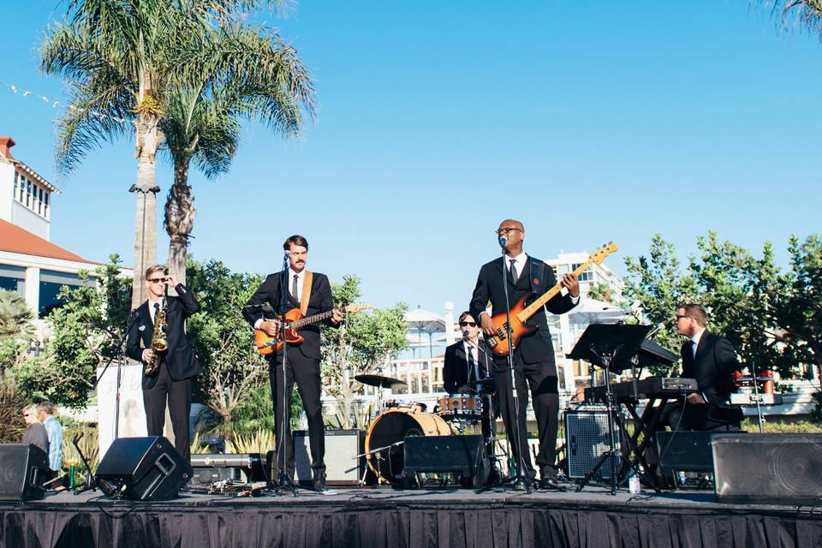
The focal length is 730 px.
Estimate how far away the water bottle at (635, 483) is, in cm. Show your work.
Endpoints: (633, 470), (635, 495)
Physical size ~ 18.4 cm
Apparent size = sqrt((635 - 633)**2 + (495 - 470)**2) = 25 px
Depth = focal length * physical size / apparent size = 730 * 18.4 / 25 = 537.3 cm
